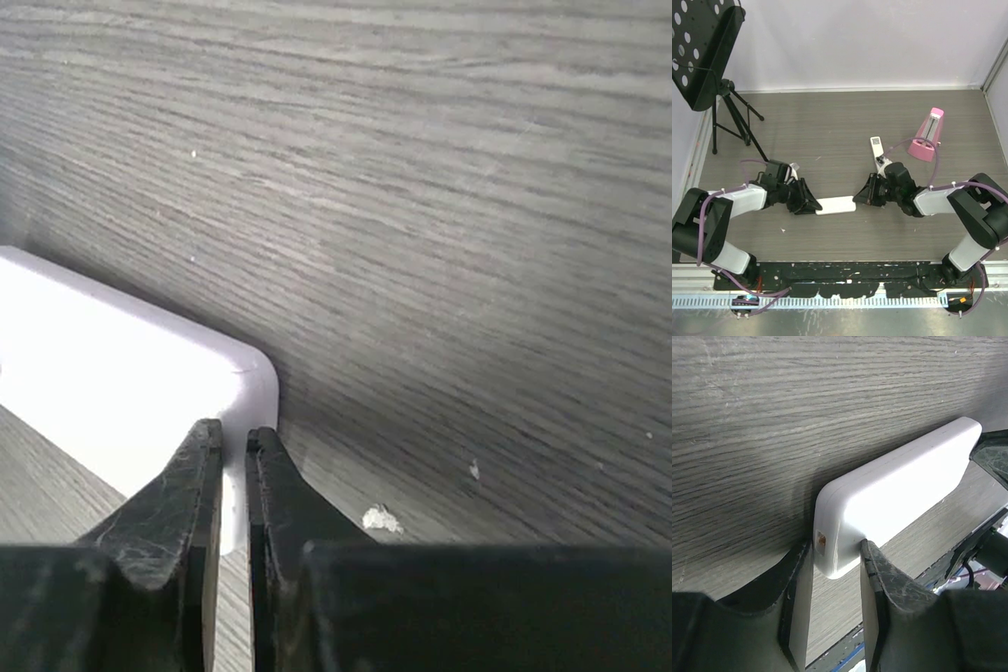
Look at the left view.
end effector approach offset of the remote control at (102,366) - 0.033 m.
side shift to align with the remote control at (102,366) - 0.037 m to the left.
